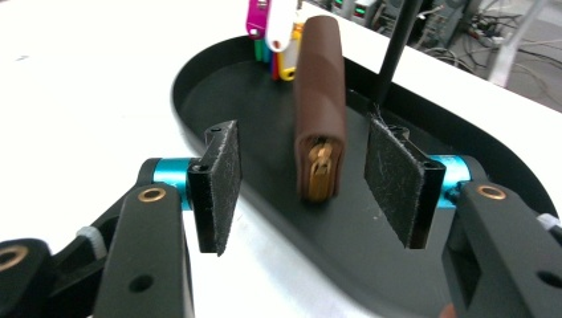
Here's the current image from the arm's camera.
(1) closest to cam between pixel x=500, y=80 and pixel x=255, y=106?
Solution: Pixel x=255, y=106.
(2) Report the point-to-point distance between the black tray near x=219, y=85 and pixel x=540, y=24.
Solution: 2174 mm.
(3) What distance is the black tray near x=219, y=85 from the camera at?
Solution: 281 mm.
(4) Hey, which is nearer the camera, pixel x=244, y=96 or pixel x=540, y=24?
Solution: Pixel x=244, y=96.
(5) Of pixel x=509, y=141 and pixel x=33, y=190, is the latter farther from the camera? Return a boolean.
Solution: False
